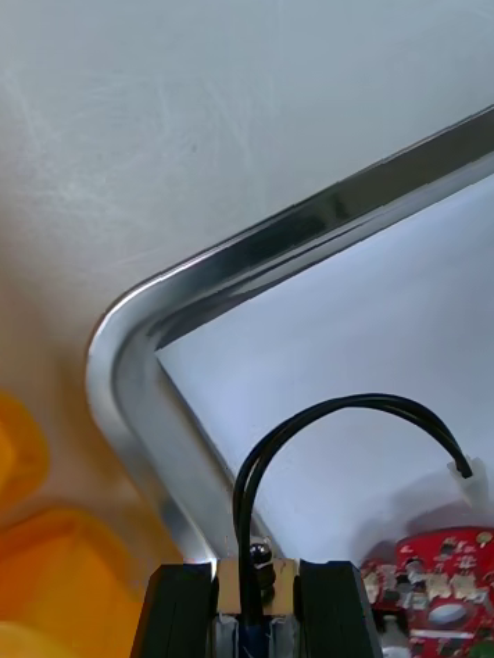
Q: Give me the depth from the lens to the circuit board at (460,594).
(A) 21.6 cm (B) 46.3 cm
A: A
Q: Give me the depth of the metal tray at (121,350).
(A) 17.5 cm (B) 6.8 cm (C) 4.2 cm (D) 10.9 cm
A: A
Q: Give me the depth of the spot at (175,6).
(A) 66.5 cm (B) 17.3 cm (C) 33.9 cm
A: B
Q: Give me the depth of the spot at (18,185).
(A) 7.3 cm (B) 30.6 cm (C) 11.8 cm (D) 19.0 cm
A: D
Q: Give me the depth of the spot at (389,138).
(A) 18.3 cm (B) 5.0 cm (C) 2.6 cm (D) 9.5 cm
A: A
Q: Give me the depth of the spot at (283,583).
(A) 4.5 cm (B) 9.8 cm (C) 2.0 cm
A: B
